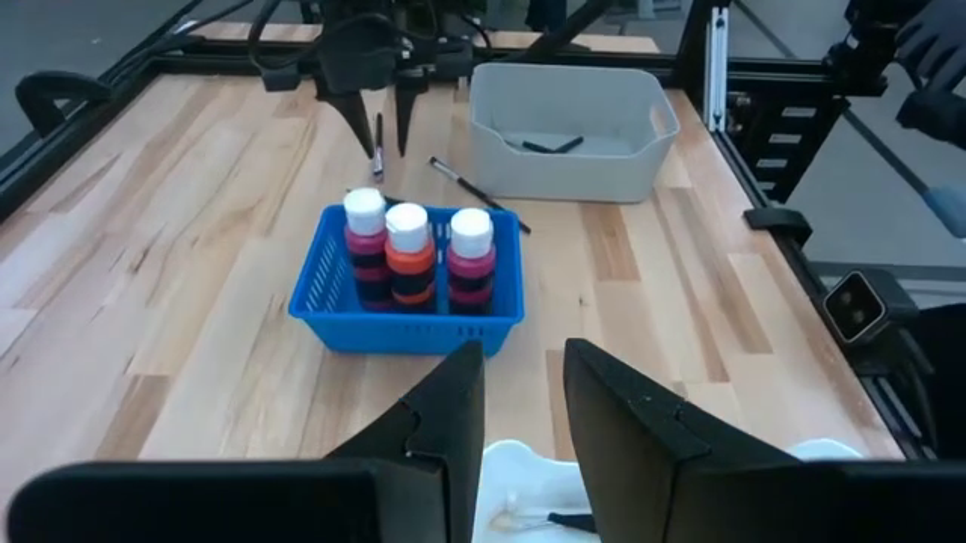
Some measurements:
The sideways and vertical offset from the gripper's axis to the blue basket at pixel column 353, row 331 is 3.9 in to the left and 3.6 in down.
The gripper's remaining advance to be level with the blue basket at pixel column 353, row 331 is 7.9 in.
